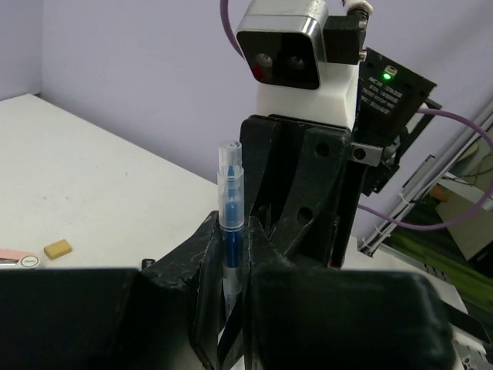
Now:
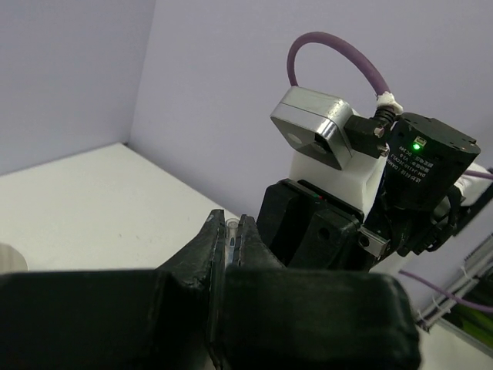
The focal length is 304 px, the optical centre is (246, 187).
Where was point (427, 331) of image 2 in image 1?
[371, 256]
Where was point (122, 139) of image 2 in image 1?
[33, 89]
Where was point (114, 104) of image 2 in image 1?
[11, 42]
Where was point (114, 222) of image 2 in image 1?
[35, 184]
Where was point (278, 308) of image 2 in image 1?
on the gripper
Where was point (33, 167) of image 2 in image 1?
out of view
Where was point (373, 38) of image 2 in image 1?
out of view
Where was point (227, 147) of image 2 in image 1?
[161, 91]
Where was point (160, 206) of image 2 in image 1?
[91, 162]
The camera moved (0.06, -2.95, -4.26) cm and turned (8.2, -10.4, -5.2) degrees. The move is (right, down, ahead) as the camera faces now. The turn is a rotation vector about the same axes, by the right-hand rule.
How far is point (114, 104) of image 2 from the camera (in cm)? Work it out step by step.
Same point in image 1: (11, 42)
Lens distortion: small
Without the rotation = (11, 42) rotated by (-8.2, 10.4, 5.2) degrees = (108, 89)
Shift in y = 89 - 104 = -15 px
Pixels from centre = 89 - 187 = -98 px
Depth = (focal length * move down - pixels from centre * move ahead) / shift = (304 * (-2.95) - (-98) * (-4.26)) / (-15) = (-896.8 - 417.48) / (-15) = -1314.28 / (-15) = 87.6 cm
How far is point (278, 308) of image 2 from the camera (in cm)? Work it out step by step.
Same point in image 1: it moves with the camera, so can't triangulate
Estimated depth: about 3.1 cm
